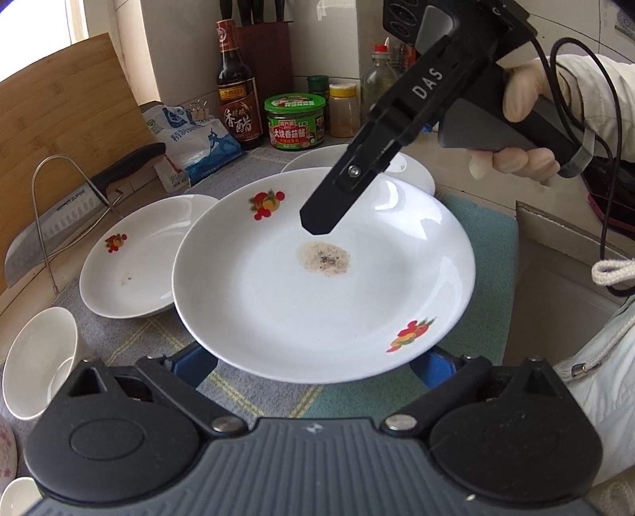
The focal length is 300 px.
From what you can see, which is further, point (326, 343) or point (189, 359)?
point (326, 343)

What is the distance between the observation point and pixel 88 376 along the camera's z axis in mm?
71

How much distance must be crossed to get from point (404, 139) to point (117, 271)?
31.1 centimetres

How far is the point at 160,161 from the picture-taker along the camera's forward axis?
1.297ft

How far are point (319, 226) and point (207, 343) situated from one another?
2.91 inches

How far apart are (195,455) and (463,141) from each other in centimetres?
19.5

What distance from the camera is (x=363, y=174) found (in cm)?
12.1

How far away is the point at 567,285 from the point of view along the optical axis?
39.2 cm

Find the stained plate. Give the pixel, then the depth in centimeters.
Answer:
(318, 302), 16.3 centimeters

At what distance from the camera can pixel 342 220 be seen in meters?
0.214

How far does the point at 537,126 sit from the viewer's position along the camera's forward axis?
0.426 feet

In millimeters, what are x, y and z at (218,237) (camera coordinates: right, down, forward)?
(-62, -19, 184)

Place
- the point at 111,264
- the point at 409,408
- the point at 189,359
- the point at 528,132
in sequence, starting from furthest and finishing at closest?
the point at 111,264
the point at 528,132
the point at 189,359
the point at 409,408

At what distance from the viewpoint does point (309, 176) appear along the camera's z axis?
0.222m

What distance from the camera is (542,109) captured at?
12.4 cm

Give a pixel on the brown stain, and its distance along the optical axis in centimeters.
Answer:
[324, 260], 18.7 centimeters

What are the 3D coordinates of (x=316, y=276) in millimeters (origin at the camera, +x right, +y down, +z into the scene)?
(1, 6, 178)

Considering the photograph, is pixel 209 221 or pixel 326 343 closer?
pixel 326 343

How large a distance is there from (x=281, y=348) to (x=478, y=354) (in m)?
0.155
